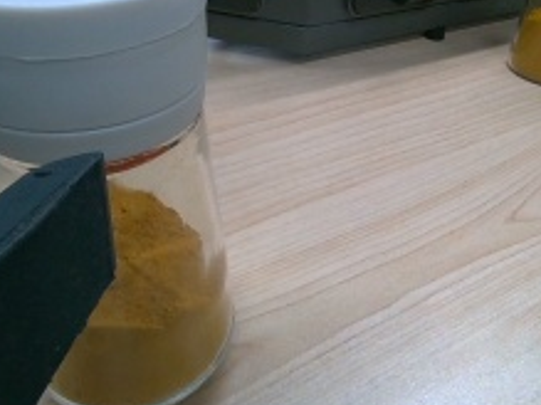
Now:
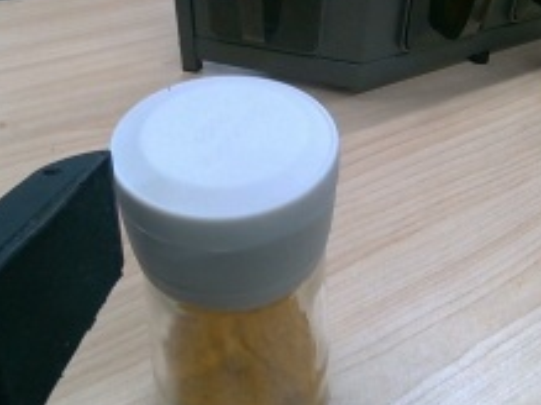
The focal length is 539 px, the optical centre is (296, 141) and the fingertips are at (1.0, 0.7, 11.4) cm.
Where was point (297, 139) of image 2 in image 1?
out of view
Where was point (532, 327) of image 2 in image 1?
[471, 277]
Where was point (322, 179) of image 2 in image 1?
out of view
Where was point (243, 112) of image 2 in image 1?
out of view
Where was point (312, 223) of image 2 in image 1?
[172, 36]
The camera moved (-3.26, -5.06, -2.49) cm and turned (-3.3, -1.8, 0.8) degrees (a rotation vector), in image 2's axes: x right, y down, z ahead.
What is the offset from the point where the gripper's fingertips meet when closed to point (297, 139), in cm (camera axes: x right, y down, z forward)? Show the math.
Match in image 1: out of view, so can't triangulate
Depth by eye ~ 15.3 cm
Right of the camera = (x - centre x) * depth / focal length = (297 - 296) * 15.3 / 539 = 0.0 cm
Down from the camera = (y - centre y) * depth / focal length = (139 - 141) * 15.3 / 539 = -0.1 cm
From the fingertips = (right, down, depth) - fingertips = (0.0, -0.1, 15.3) - (1.0, 0.7, 11.4) = (-1.0, -0.8, 3.9) cm
Between the fingers? no
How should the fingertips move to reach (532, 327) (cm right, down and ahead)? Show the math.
Match in image 1: (471, 277)
Lens distortion: small
With the camera's turn undone = (471, 277) rotated by (3.3, 1.8, -0.8) degrees = (489, 243)
Parallax in y = 243 - 327 = -84 px
Pixels from centre = 243 - 141 = 102 px
Depth = (focal length * move down - pixels from centre * move ahead) / parallax = (539 * (-5.06) - 102 * (-2.49)) / (-84) = (-2727.34 - (-253.98)) / (-84) = -2473.36 / (-84) = 29.4 cm
Right of the camera = (x - centre x) * depth / focal length = (532 - 296) * 29.4 / 539 = 12.9 cm
Down from the camera = (y - centre y) * depth / focal length = (327 - 141) * 29.4 / 539 = 10.1 cm
From the fingertips = (right, down, depth) - fingertips = (12.9, 10.1, 29.4) - (1.0, 0.7, 11.4) = (11.9, 9.4, 18.0) cm
Between the fingers? no
